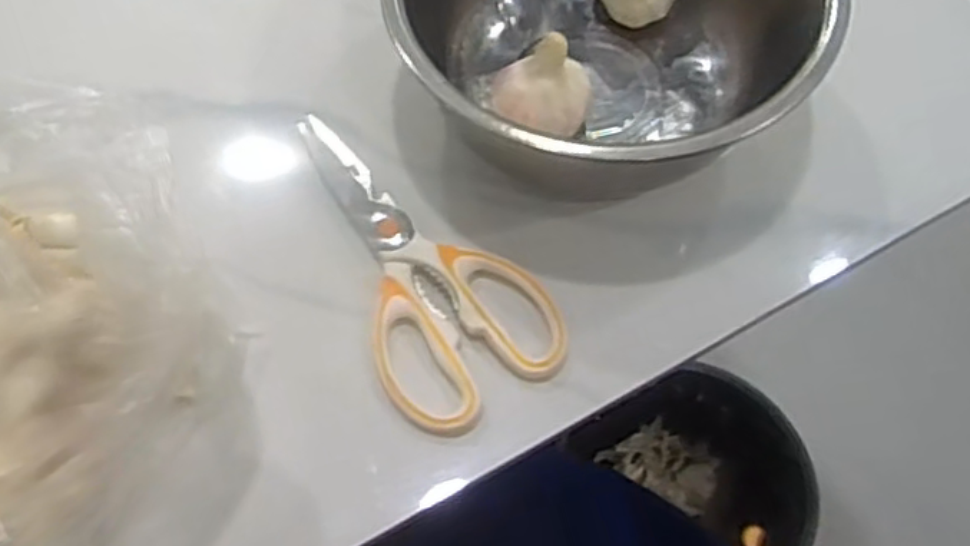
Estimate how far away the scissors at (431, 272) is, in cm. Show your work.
Edge pixels: (297, 122), (482, 408)
Actual size across the line of sight ≈ 18.2 cm
Size in pixels = √((482 - 297)² + (408 - 122)²) = 341 px
Focal length ≈ 870 px
Distance from the camera = focal length × actual size / size in pixels = 870 × 18.2 / 341 = 46.4 cm
